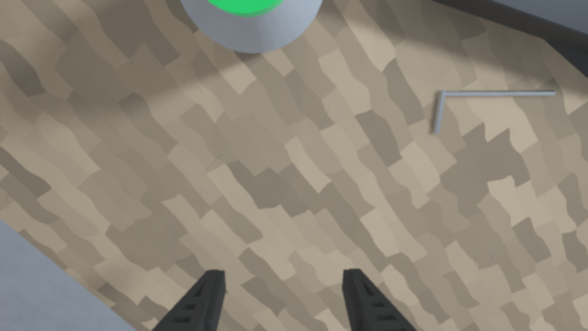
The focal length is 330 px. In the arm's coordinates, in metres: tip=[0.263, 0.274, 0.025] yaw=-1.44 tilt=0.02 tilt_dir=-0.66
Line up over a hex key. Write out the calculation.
Hex key: at (483, 94)
Where the gripper would land: (282, 172)
Error right in the picture ≈ 0.120 m
Error up in the picture ≈ 0.051 m
Picture right, in the arm's axes = (cos(yaw), sin(yaw)) = (cos(-1.44), sin(-1.44)) = (0.130, -0.991)
Picture up, in the arm's axes = (-sin(yaw), cos(yaw)) = (0.991, 0.130)
Move = error right × picture right + error up × picture up = 0.120 × (0.130, -0.991) + 0.051 × (0.991, 0.130) = (0.066, -0.112) m
New position = tip + move = (0.263, 0.274) + (0.066, -0.112) = (0.329, 0.162) m
Distance to move = √(0.066² + (-0.112)²) = 0.130 m
Lined up already (within 0.02 m)? 0.130 ≥ 0.02, so no
